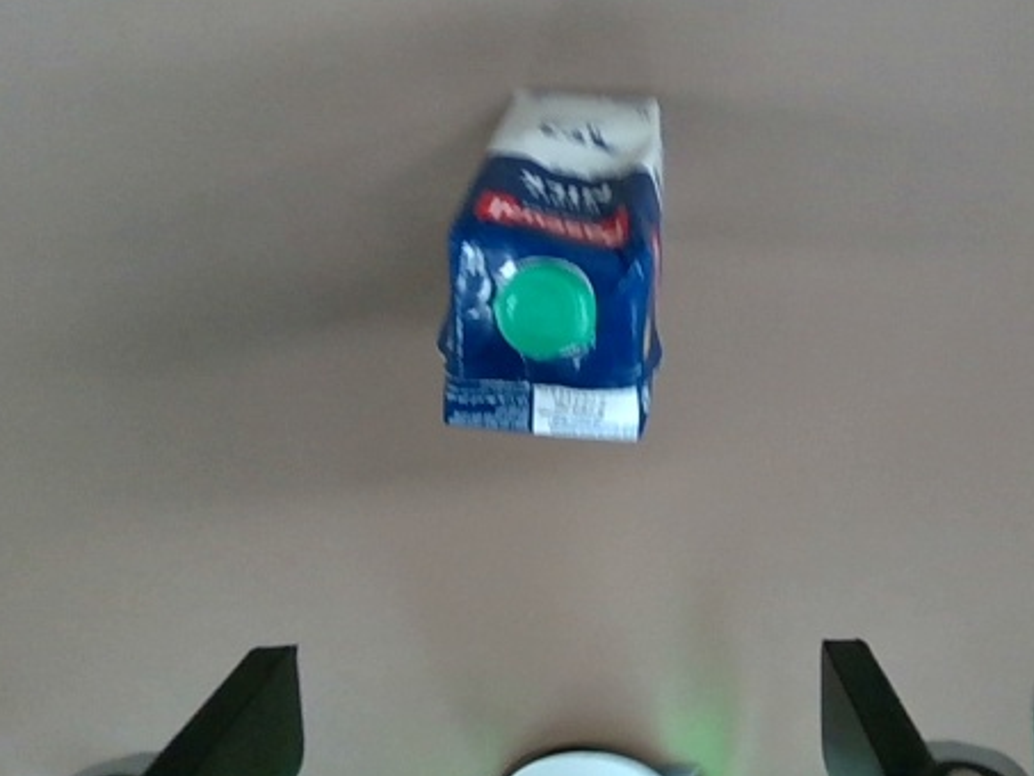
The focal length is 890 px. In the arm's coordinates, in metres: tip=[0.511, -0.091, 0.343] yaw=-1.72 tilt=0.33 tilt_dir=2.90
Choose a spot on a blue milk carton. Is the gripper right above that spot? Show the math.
Blue milk carton: pixel (551, 341)
Going straight down, the gripper lands at: (595, 329)
Offset right in the image: about -0.016 m
Offset up in the image: about -0.004 m
Image right, in the arm's axes = (cos(yaw), sin(yaw)) = (cos(-1.72), sin(-1.72)) = (-0.149, -0.989)
Image up, in the arm's axes = (-sin(yaw), cos(yaw)) = (0.989, -0.149)
Move = offset right * image right + offset up * image up = -0.016 * (-0.149, -0.989) + (-0.004) * (0.989, -0.149) = (-0.002, 0.016) m
Target = tip + move = (0.511, -0.091) + (-0.002, 0.016) = (0.509, -0.075) m
Distance to move = sqrt((-0.002)^2 + 0.016^2) = 0.016 m
Lined up (within 0.02 m)? 0.016 < 0.02, so yes
